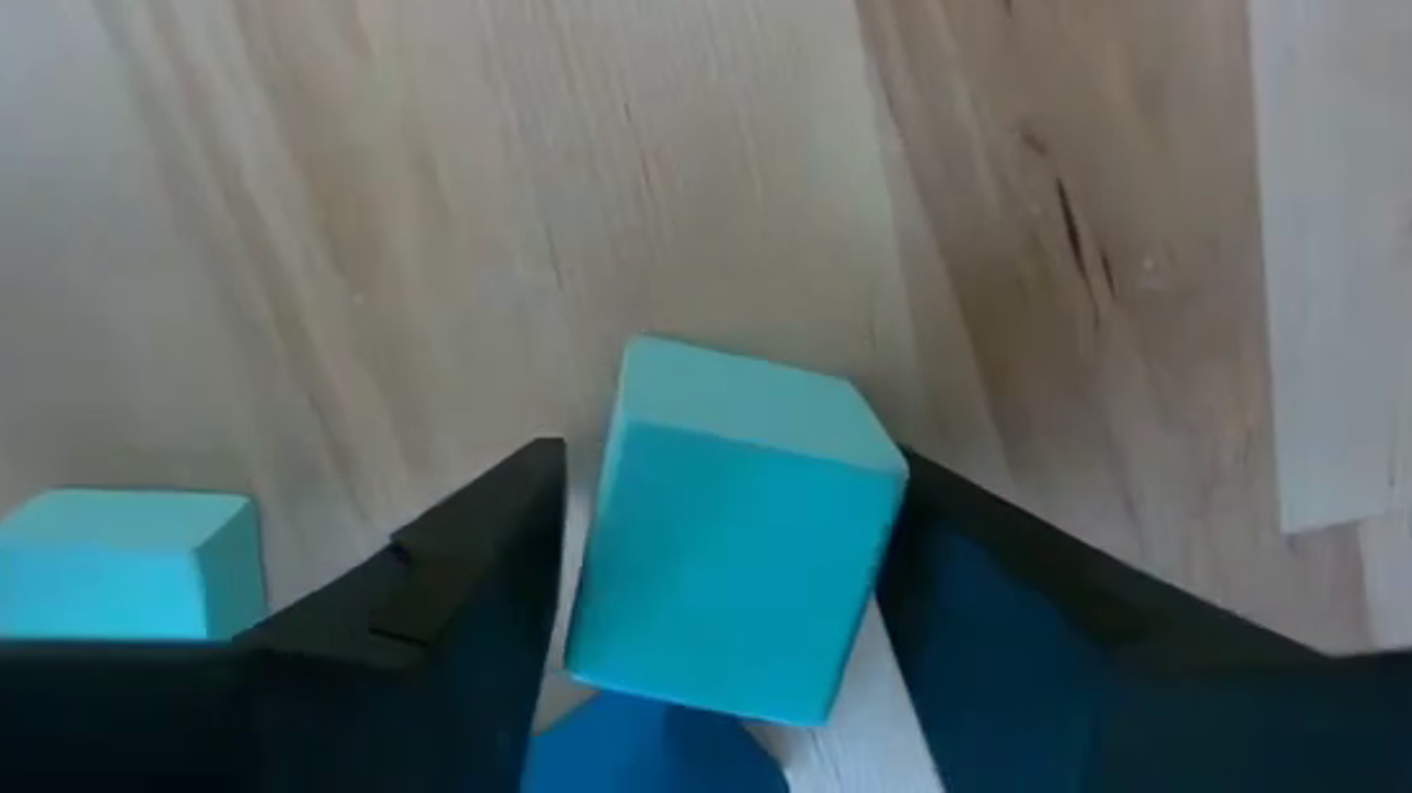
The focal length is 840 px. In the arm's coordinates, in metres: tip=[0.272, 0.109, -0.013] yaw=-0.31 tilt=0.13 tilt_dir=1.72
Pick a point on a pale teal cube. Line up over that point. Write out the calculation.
Pale teal cube: at (735, 536)
Spot straight below the gripper: (728, 483)
Offset right in the image ≈ 0.000 m
Offset up in the image ≈ 0.006 m (measured in the arm's xy plane; from this camera angle, the point appears below the landing spot)
Image right, in the arm's axes = (cos(yaw), sin(yaw)) = (cos(-0.31), sin(-0.31)) = (0.952, -0.305)
Image up, in the arm's axes = (-sin(yaw), cos(yaw)) = (0.305, 0.952)
Move = offset right × image right + offset up × image up = 0.000 × (0.952, -0.305) + 0.006 × (0.305, 0.952) = (0.002, 0.006) m
Target = tip + move = (0.272, 0.109) + (0.002, 0.006) = (0.274, 0.115) m
Length of the move = √(0.002² + 0.006²) = 0.006 m
Lined up before the move (within 0.02 m)? 0.006 < 0.02, so yes
